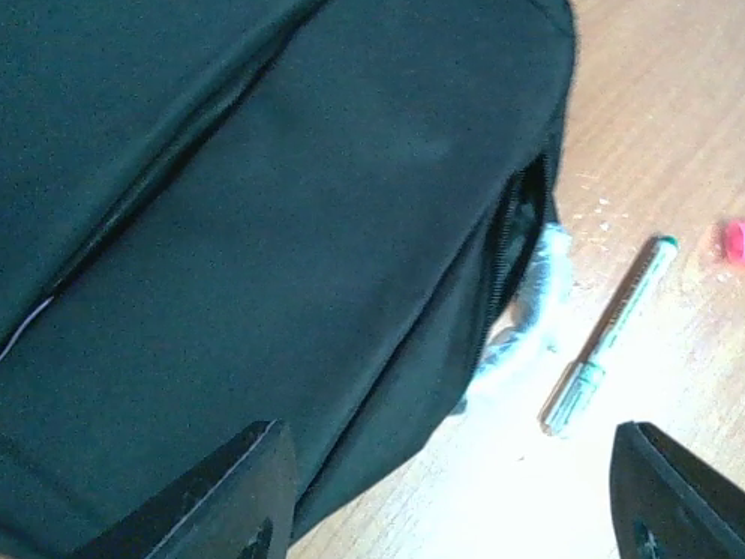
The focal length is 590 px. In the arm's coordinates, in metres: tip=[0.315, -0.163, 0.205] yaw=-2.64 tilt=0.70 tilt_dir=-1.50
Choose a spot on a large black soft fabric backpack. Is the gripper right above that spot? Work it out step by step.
Large black soft fabric backpack: at (270, 105)
Where the gripper would land: (347, 407)
Gap right in the image ≈ -0.030 m
Gap up in the image ≈ 0.111 m
Image right, in the arm's axes = (cos(yaw), sin(yaw)) = (cos(-2.64), sin(-2.64)) = (-0.877, -0.481)
Image up, in the arm's axes = (-sin(yaw), cos(yaw)) = (0.481, -0.877)
Move = gap right × image right + gap up × image up = -0.030 × (-0.877, -0.481) + 0.111 × (0.481, -0.877) = (0.080, -0.083) m
New position = tip + move = (0.315, -0.163) + (0.080, -0.083) = (0.395, -0.246) m
Distance to move = √(0.080² + (-0.083)²) = 0.115 m
Lined up (within 0.02 m)? 0.115 ≥ 0.02, so no
